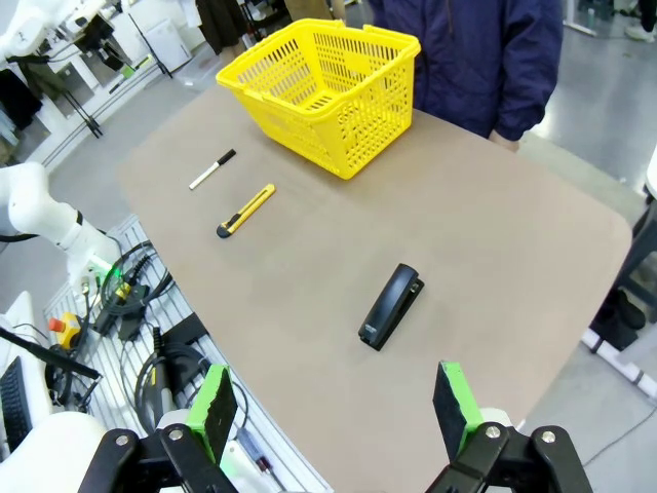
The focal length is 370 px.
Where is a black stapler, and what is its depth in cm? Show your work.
Position in the image: (404, 285)
Endpoints: (365, 343), (414, 270)
Span in the image = √((414 - 365)² + (343 - 270)²) = 88 px
Physical span ≈ 11.5 cm
Distance from the camera = focal length · physical span / span in the image = 370 · 11.5 / 88 = 48.4 cm
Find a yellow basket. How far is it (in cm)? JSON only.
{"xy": [324, 86], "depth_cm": 83.6}
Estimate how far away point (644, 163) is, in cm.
147.7
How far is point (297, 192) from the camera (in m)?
0.704
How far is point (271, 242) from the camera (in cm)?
65.6
